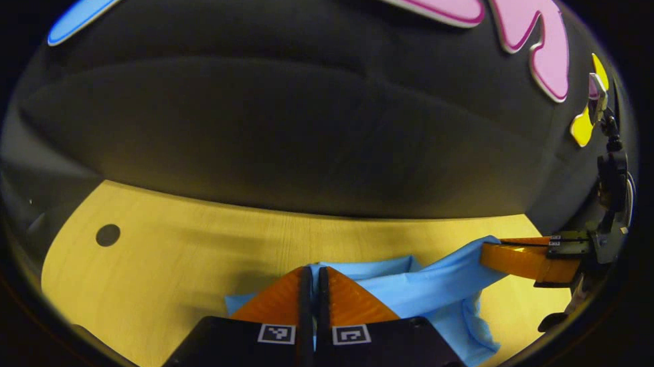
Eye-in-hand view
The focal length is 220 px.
Depth reading at the point at (297, 315)?
=> 7.7 centimetres.
Which is nearer to the camera, would you say: the point at (448, 307) or the point at (488, 220)?
=> The point at (448, 307).
how about the point at (388, 148), is it farther than 10 centimetres from the camera
=> Yes.
How far is the point at (350, 101) from where the picture was taken?
=> 15.7 centimetres.
is the point at (249, 122) closer than 40 centimetres to the camera
=> Yes.
I'd like the distance from the camera to the point at (354, 117).
=> 17.1 centimetres.
